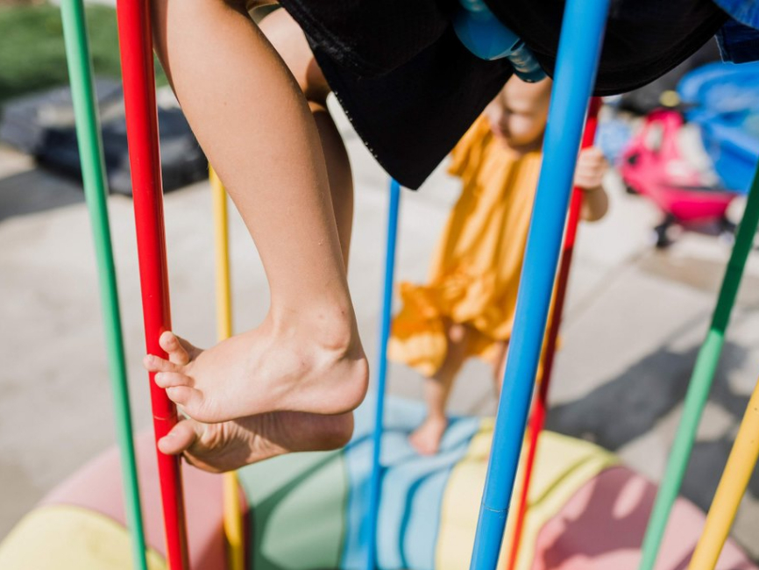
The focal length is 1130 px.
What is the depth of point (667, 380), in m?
2.637
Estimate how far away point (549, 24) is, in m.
1.153
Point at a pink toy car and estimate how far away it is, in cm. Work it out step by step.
Location: (672, 179)
Edges: (641, 130), (727, 236)
Apparent span = sqrt((727 - 641)^2 + (236 - 130)^2) = 136 px
Actual span: about 42.0 cm
Distance from the camera = focal length * actual span / apparent span = 1130 * 42.0 / 136 = 349.0 cm
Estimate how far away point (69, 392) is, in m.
2.561
